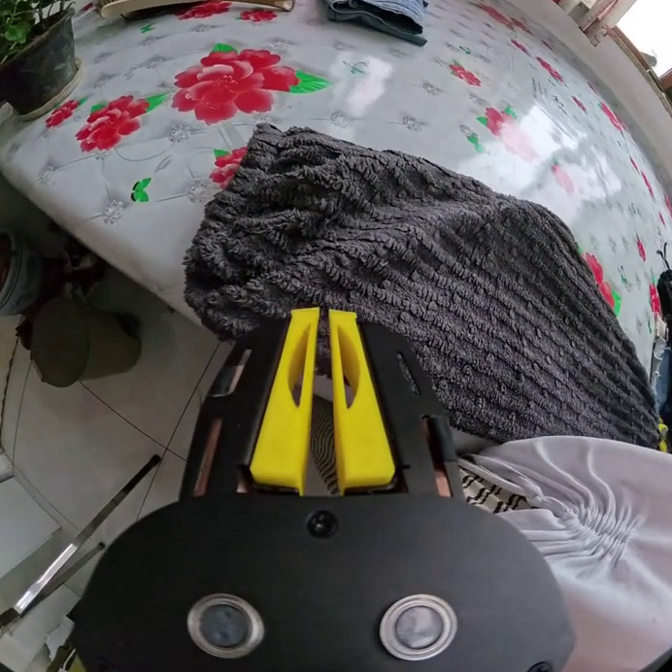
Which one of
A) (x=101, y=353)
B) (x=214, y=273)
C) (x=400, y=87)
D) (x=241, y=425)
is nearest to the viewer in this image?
(x=241, y=425)

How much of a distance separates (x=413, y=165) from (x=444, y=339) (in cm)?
16.4

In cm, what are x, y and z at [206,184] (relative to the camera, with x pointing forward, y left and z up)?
(23.2, 13.2, 15.3)

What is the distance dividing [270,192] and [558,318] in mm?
354

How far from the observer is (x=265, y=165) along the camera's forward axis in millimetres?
193

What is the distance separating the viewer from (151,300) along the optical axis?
2.802 feet

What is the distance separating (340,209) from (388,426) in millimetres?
179

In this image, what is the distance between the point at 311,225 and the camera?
0.196m

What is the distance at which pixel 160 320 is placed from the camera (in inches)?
33.88

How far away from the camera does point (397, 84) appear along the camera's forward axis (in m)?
0.295

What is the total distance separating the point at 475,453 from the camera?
0.853 ft

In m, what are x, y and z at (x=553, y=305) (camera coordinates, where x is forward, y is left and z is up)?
(0.273, -0.268, 0.032)

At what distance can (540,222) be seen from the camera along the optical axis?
246 millimetres

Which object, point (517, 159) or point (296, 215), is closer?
point (296, 215)

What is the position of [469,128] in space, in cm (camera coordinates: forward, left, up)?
(31.3, -21.0, 31.2)

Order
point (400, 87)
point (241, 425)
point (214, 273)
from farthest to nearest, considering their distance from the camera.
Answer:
point (400, 87) > point (214, 273) > point (241, 425)

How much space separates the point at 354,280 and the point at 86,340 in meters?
0.728

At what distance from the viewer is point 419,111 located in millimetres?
296

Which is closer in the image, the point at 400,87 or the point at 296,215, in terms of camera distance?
the point at 296,215

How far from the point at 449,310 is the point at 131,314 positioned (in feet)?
3.422

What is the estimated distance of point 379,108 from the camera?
28.3cm

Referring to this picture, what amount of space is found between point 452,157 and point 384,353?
343mm

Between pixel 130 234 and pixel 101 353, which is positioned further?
pixel 101 353
